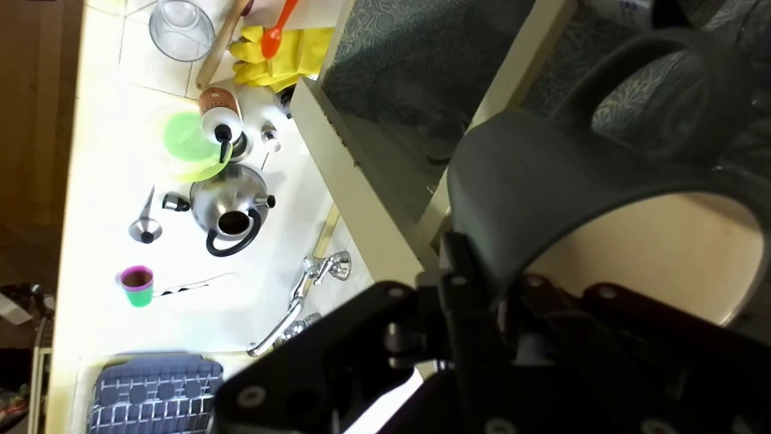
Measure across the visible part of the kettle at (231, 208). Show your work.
Real size: about 18.1 cm
Edge pixels: (200, 225), (267, 190)
Size in the image = sqrt((267 - 200)^2 + (225 - 190)^2) = 76 px
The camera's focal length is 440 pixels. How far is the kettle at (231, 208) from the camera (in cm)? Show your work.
Depth = focal length * real size / size in the image = 440 * 18.1 / 76 = 104.8 cm
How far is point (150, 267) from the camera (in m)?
1.181
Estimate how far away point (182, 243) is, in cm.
117.9
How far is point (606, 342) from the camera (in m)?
0.094
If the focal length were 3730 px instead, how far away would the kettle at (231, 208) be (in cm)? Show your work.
Depth = focal length * real size / size in the image = 3730 * 18.1 / 76 = 888.3 cm
